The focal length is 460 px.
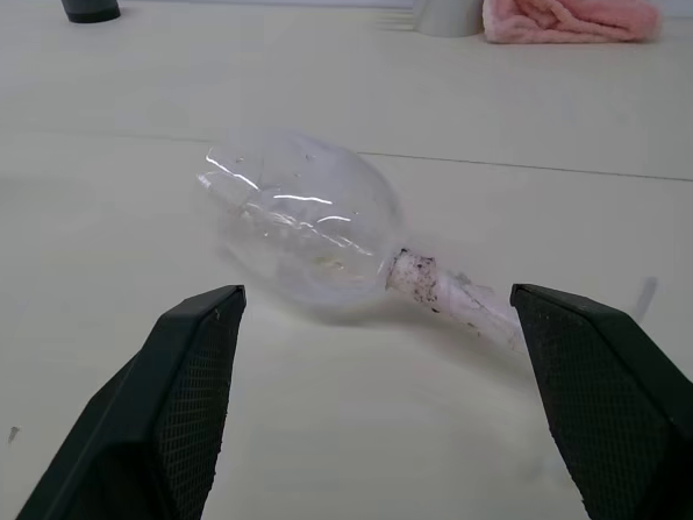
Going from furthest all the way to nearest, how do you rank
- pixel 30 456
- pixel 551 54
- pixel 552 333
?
pixel 551 54 → pixel 30 456 → pixel 552 333

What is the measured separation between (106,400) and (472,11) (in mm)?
547

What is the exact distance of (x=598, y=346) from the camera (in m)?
0.073

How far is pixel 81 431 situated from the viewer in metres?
0.058

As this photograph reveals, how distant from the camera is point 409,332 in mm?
187

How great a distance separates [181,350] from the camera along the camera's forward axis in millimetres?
67

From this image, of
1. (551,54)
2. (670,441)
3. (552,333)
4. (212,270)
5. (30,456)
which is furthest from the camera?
(551,54)

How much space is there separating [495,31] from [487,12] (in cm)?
2.2

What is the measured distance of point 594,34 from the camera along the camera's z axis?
1.588 ft

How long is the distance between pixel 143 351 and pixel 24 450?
0.430 ft

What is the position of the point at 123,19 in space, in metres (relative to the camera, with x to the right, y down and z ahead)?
(-0.297, -0.321, 0.589)

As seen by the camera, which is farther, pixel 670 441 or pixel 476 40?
pixel 476 40

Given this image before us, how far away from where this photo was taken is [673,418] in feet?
0.193

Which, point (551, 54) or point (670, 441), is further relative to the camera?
point (551, 54)

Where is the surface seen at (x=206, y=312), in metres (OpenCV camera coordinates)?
(-0.024, 0.009, 0.078)

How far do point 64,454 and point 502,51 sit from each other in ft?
1.715

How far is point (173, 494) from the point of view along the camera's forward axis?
6.1 centimetres

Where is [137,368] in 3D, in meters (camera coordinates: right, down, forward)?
(-0.030, 0.016, 0.065)

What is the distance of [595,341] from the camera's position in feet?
0.241

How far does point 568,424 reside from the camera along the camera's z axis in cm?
8.0

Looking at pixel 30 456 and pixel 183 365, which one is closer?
pixel 183 365

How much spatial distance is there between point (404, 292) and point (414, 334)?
18mm

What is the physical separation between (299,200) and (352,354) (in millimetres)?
70
